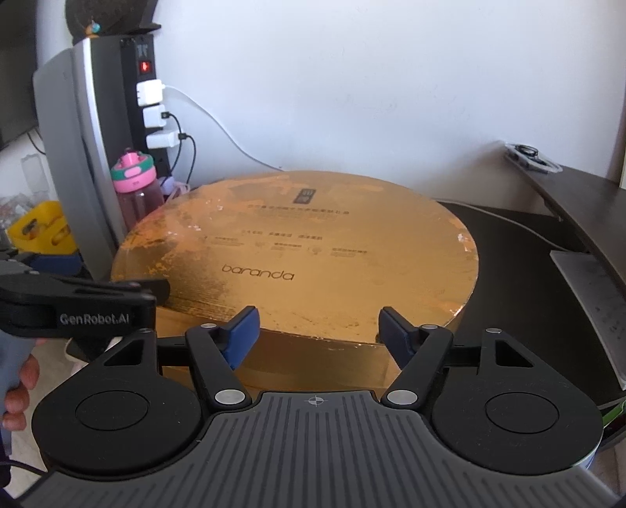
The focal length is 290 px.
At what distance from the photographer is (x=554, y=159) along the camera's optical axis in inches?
17.49

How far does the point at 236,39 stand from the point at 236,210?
0.411 metres

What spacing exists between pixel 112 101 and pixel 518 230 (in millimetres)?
828

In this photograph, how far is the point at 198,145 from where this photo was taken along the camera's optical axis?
58.9cm

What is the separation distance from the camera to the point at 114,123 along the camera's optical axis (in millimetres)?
421

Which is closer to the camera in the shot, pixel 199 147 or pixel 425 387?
pixel 425 387

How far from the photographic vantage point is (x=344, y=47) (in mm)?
430

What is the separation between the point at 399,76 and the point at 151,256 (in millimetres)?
483

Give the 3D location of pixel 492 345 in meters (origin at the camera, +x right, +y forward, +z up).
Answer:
(0.054, 0.075, -0.030)

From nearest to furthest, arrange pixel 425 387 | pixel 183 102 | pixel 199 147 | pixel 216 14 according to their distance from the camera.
pixel 425 387 → pixel 216 14 → pixel 183 102 → pixel 199 147

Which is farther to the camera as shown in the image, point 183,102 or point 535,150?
point 183,102

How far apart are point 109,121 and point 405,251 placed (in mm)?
560

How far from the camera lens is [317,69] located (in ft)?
1.520

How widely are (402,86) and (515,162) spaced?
249 mm

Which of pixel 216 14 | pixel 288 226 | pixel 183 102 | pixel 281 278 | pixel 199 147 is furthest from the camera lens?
pixel 199 147

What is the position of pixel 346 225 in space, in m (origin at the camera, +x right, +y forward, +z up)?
(0.023, 0.249, 0.021)

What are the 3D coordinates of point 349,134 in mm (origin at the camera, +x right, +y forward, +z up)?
(59, 528, 222)

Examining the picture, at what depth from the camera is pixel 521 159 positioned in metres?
0.403

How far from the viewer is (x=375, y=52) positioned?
1.395ft

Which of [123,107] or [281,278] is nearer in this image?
[281,278]

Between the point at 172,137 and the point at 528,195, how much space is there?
0.744 metres

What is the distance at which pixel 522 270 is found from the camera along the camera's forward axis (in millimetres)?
380

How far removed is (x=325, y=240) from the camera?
22.9cm
